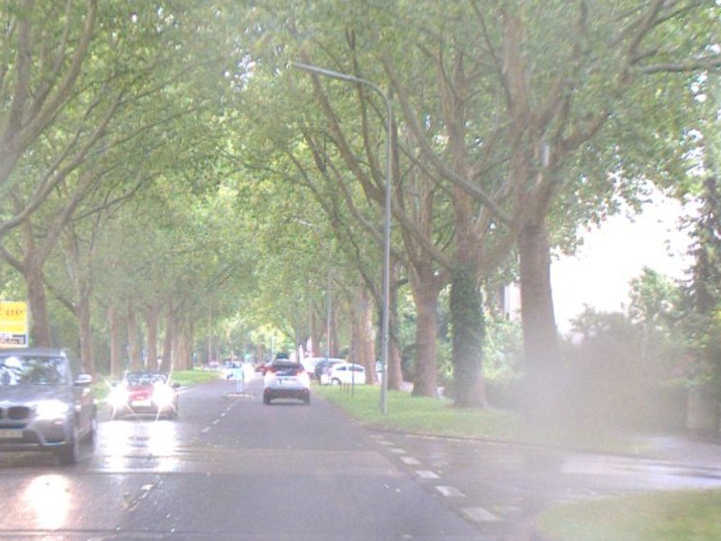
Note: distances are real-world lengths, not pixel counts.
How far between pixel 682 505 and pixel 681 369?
96.0ft

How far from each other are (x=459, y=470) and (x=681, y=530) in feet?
33.5

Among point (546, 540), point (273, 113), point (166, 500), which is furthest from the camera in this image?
point (273, 113)

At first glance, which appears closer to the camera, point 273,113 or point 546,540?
point 546,540

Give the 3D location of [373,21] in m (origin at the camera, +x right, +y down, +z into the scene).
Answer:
(0.25, -4.71, 32.68)

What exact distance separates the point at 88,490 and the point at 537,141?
69.1ft

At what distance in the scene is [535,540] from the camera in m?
14.1

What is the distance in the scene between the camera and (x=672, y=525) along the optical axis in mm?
14028

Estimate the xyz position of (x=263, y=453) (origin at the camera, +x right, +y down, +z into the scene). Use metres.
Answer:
(-1.56, 2.78, 25.83)

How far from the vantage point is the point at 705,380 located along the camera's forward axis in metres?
40.2

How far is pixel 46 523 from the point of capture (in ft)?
48.5

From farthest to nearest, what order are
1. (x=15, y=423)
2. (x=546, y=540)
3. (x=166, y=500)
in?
(x=15, y=423) > (x=166, y=500) > (x=546, y=540)

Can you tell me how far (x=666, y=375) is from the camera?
151 ft

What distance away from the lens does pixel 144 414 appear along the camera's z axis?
4418 cm

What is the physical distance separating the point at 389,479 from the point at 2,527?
24.3 ft

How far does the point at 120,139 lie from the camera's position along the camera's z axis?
59.5m

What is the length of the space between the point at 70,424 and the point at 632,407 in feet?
89.9

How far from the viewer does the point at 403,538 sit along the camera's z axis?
13.9m

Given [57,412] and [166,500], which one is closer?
[166,500]

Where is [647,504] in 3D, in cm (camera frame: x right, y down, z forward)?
(294, 228, 1658)

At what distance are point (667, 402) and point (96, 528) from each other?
103 feet

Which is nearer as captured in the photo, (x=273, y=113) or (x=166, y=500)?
(x=166, y=500)

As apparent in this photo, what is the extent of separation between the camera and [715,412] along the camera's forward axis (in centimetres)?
3885
